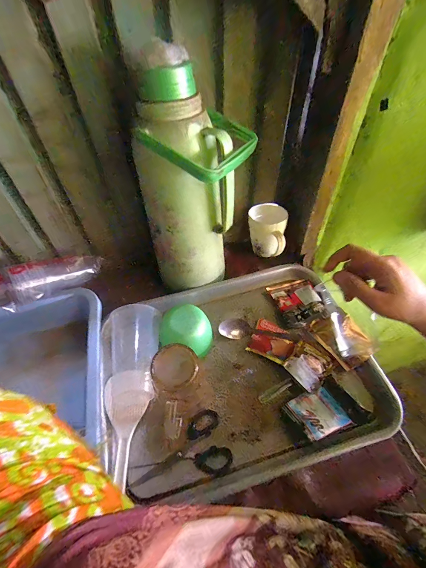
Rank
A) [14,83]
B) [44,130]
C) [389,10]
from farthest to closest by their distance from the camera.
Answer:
1. [44,130]
2. [14,83]
3. [389,10]

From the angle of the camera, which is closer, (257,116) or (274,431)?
(274,431)

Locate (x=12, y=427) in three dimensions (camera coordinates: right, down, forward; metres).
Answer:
(-0.175, 0.126, 0.236)

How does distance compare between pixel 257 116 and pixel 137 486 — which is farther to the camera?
pixel 257 116

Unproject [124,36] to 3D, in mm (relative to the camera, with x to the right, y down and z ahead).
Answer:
(-114, -321, 350)

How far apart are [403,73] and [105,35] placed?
541 mm

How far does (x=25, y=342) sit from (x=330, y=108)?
2.159ft

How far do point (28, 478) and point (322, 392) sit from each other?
1.218 ft

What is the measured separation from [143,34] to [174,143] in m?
0.155

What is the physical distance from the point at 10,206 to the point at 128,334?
1.018 ft

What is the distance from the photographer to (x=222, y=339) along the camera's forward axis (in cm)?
49.0

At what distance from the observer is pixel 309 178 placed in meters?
0.500

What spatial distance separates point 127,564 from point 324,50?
578mm

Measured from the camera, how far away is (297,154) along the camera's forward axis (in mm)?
503

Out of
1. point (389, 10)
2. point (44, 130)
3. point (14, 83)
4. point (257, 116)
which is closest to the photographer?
point (389, 10)

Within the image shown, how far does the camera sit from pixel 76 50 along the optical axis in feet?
1.149

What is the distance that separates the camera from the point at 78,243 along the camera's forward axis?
0.554 meters

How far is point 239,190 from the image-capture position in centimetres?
59.5

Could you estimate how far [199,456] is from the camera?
1.270ft

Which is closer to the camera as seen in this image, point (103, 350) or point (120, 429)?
point (120, 429)

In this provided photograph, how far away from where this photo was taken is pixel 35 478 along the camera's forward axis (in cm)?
21.3

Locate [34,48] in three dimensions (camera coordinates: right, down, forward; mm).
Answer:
(-225, -297, 340)

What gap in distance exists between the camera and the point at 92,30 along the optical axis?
0.340 m
